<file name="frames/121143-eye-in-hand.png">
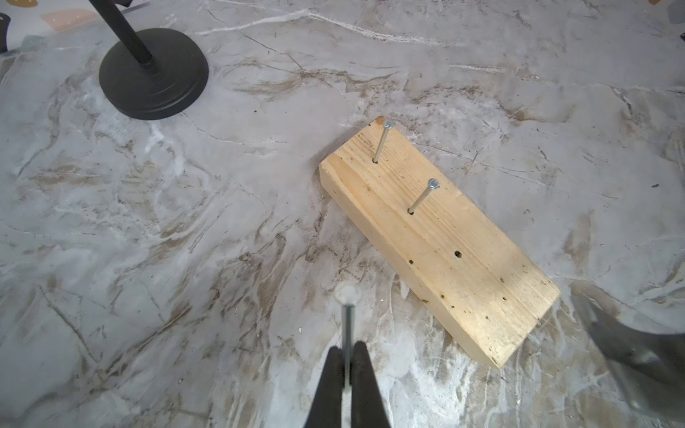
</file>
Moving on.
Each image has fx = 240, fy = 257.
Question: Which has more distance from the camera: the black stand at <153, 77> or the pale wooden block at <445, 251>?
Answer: the black stand

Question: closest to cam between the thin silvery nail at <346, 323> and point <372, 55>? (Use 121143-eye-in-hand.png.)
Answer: the thin silvery nail at <346, 323>

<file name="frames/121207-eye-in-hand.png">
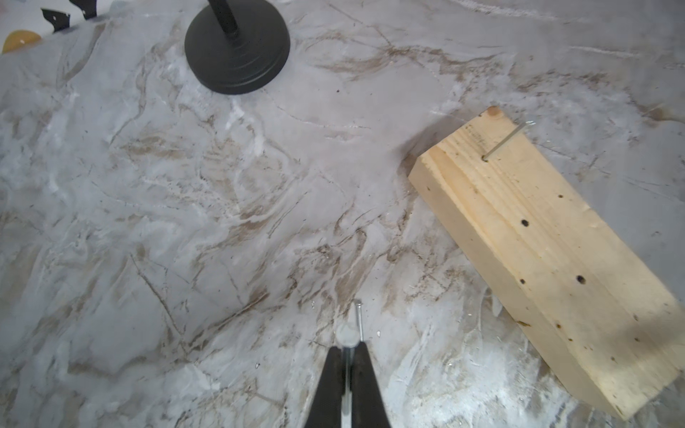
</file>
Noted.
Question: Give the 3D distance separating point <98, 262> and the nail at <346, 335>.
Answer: 0.236 m

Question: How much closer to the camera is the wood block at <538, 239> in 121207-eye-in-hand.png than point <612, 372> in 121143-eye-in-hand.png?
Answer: 0.033 m

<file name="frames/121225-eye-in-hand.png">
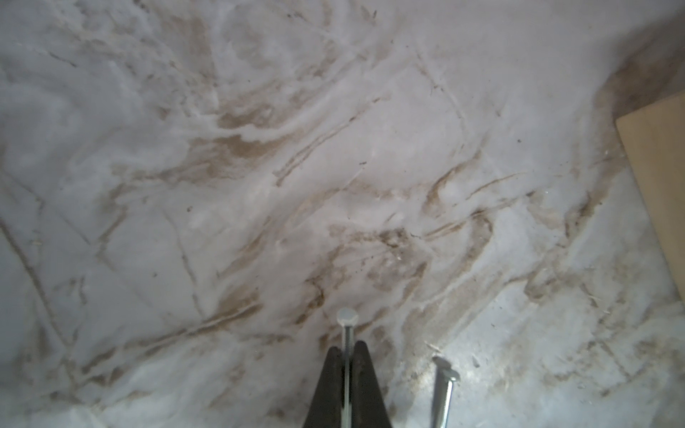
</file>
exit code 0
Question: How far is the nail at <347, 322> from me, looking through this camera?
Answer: 0.097 m

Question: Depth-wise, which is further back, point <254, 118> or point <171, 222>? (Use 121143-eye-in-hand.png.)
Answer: point <254, 118>

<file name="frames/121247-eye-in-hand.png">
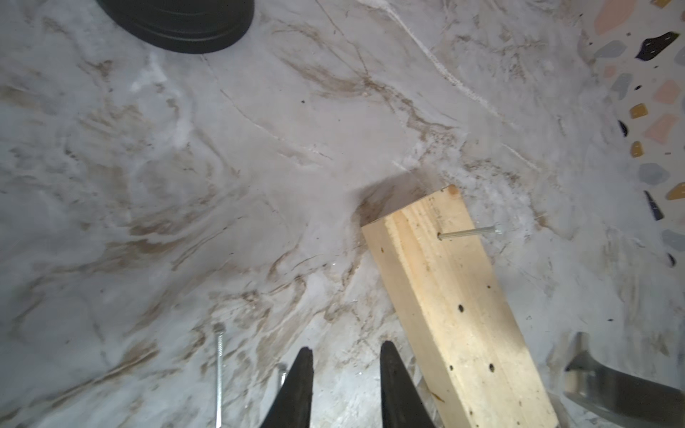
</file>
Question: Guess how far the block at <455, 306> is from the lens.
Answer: 0.177 m

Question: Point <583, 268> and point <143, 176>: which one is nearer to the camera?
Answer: point <143, 176>

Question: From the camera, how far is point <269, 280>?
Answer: 0.175 m

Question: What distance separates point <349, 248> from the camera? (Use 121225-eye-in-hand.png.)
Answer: 0.098 m

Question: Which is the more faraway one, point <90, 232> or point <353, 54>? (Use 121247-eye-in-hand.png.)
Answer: point <353, 54>

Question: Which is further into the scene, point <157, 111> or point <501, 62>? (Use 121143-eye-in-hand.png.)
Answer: point <501, 62>

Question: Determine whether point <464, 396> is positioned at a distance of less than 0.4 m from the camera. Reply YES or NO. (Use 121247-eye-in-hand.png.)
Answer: YES

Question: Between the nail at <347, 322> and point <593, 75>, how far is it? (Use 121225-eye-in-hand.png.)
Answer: 0.137 m

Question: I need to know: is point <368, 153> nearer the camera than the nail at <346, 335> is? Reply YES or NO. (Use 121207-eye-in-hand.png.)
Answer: NO

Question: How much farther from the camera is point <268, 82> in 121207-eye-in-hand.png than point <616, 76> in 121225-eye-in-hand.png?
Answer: 0.159 m

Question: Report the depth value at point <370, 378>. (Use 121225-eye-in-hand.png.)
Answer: 0.076 m

